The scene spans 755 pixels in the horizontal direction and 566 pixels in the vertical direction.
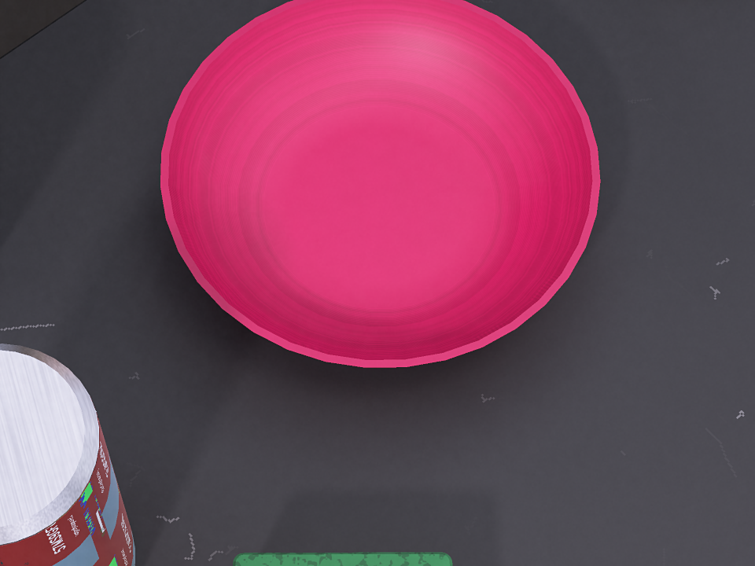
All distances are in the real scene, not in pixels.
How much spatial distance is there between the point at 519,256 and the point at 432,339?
5.1cm

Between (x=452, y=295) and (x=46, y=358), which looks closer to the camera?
(x=46, y=358)

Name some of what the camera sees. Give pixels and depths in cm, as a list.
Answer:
- bowl (380, 178): 75.5 cm

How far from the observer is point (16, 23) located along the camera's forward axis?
4.150 feet

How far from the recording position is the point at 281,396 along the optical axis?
0.717m

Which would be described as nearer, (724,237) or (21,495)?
(21,495)

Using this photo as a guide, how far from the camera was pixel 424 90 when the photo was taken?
0.769 meters

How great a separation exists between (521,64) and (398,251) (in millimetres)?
89

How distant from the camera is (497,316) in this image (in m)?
0.710

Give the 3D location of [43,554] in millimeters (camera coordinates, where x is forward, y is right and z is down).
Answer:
(585, -102, 83)

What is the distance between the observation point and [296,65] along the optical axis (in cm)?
76.4

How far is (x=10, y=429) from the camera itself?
579mm

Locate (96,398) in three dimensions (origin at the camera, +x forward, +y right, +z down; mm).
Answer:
(716, -105, 43)

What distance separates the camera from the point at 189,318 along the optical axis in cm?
73.1

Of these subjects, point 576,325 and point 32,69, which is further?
point 32,69

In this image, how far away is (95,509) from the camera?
23.45 inches

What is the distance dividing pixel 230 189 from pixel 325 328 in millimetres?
71

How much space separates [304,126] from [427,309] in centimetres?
9.5
